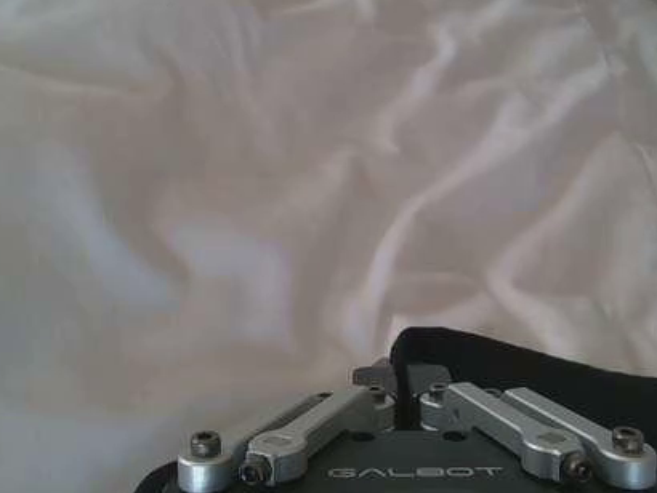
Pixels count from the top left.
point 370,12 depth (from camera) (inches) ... 21.4
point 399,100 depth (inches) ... 17.5
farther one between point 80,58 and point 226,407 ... point 80,58
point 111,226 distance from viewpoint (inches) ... 9.7
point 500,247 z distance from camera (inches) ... 13.8
